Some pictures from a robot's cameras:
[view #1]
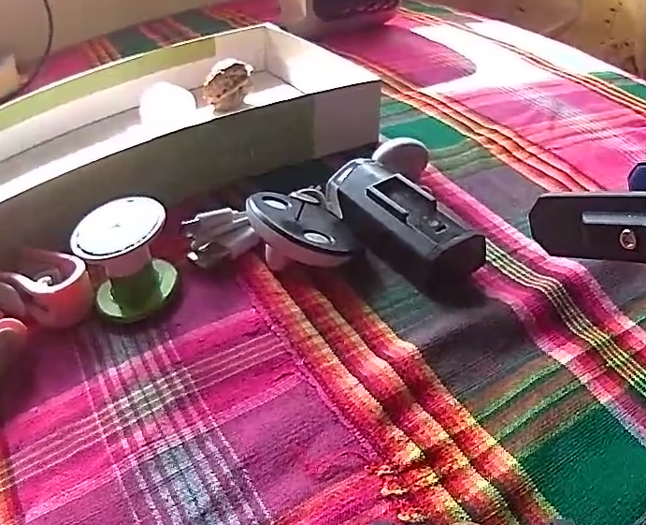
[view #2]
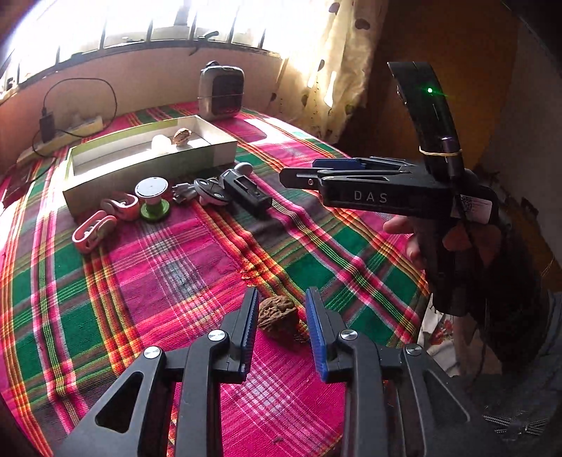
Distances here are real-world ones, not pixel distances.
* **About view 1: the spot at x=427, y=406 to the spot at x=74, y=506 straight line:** 10.7 centimetres
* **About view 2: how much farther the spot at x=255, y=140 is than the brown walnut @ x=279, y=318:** 25.3 centimetres
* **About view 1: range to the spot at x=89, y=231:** 19.1 centimetres
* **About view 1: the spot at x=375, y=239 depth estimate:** 21.3 centimetres
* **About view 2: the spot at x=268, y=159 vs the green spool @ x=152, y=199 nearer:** the green spool @ x=152, y=199
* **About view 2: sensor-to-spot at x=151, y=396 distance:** 4.3 centimetres
